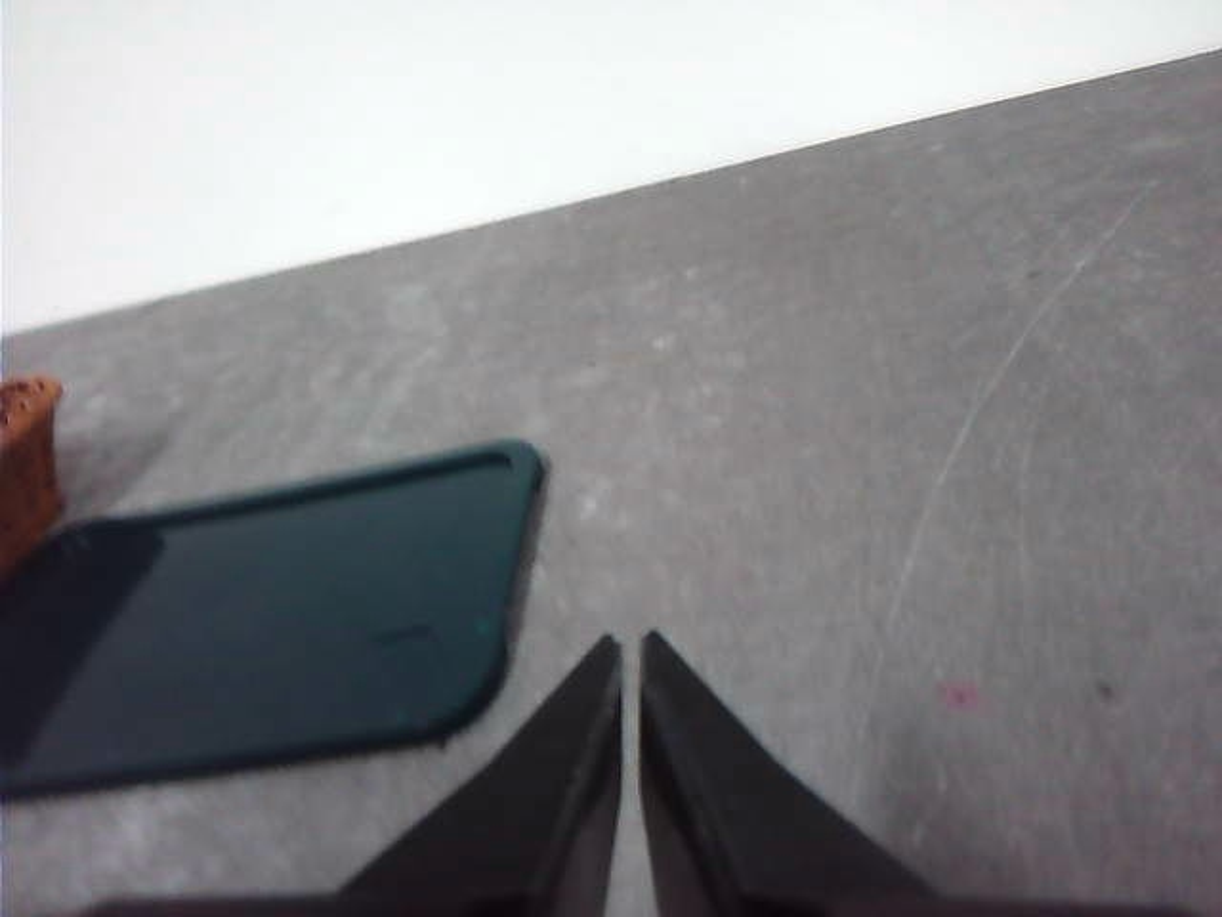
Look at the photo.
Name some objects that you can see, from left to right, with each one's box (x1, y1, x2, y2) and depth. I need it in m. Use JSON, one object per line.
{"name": "brown wicker basket", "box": [0, 376, 63, 579], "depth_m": 0.450}
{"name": "dark green tray", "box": [0, 441, 542, 797], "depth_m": 0.334}

